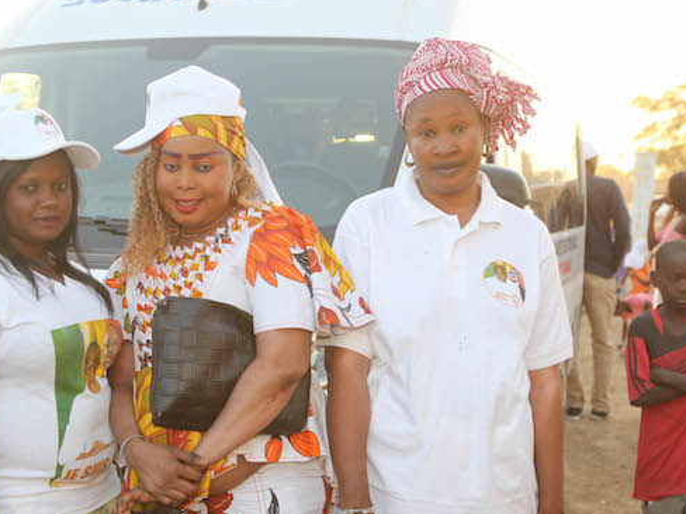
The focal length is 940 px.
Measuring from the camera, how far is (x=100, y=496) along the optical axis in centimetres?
223

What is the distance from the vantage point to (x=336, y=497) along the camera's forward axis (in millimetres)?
2227

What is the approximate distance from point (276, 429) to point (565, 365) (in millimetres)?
3770

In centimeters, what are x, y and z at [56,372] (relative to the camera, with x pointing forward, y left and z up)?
(206, 64, -26)

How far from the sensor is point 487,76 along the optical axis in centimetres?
228

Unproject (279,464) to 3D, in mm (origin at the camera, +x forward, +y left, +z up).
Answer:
(2088, 144, -466)

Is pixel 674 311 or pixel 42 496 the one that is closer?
pixel 42 496

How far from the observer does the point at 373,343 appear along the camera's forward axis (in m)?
2.24

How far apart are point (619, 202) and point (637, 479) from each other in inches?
179

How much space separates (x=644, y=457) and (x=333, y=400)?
2026 millimetres

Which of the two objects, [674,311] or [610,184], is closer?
[674,311]

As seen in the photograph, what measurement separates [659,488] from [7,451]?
103 inches

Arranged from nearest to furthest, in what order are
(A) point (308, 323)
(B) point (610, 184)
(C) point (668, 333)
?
(A) point (308, 323) < (C) point (668, 333) < (B) point (610, 184)

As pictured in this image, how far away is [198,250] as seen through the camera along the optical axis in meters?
2.11

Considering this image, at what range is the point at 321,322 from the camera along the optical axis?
2060mm

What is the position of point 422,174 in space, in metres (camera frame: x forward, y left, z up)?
(2.32, -0.19, 0.20)

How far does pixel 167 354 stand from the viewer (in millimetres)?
1996

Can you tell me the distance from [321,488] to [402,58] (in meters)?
2.10

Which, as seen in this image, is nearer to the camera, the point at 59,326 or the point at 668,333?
the point at 59,326

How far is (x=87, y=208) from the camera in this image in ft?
11.8

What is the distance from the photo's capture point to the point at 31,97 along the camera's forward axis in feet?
13.1

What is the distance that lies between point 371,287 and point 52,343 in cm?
75

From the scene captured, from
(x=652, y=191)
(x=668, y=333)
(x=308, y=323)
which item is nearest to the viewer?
(x=308, y=323)
